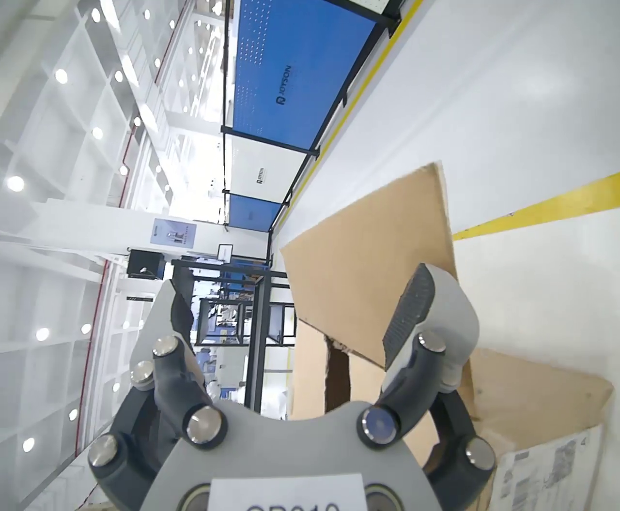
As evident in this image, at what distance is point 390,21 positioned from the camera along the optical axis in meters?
1.593

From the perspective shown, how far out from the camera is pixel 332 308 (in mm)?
214

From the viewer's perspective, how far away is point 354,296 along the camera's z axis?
173 mm

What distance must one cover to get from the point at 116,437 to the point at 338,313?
163 mm

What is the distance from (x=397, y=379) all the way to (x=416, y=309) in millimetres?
26

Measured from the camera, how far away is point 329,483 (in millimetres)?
47

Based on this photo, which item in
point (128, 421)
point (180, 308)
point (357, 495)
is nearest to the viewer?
point (357, 495)

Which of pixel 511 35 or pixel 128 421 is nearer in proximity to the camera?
pixel 128 421

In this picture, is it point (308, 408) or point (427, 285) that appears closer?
point (427, 285)

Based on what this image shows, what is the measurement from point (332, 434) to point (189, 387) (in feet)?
0.137

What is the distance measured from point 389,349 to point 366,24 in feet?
7.939

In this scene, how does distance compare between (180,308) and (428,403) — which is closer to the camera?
(428,403)

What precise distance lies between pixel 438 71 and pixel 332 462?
1.692 metres

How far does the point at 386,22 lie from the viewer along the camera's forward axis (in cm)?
160.2

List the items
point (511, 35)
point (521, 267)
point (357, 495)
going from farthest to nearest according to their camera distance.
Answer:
point (511, 35), point (521, 267), point (357, 495)

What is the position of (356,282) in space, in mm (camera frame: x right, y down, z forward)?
(37, 19, 168)

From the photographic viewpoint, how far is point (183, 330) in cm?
9.4

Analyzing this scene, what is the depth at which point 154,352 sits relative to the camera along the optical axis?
7.6cm

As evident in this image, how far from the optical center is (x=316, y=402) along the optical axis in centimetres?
25.3

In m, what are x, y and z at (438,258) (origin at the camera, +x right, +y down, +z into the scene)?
(0.061, 0.000, 0.104)

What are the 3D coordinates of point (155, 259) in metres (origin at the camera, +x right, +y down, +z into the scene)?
(-2.111, 0.019, 3.300)

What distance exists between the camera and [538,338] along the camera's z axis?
20.7 cm
